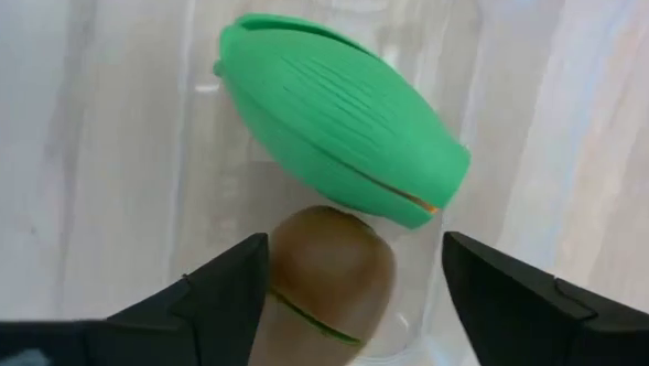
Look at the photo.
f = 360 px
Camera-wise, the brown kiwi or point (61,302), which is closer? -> The brown kiwi.
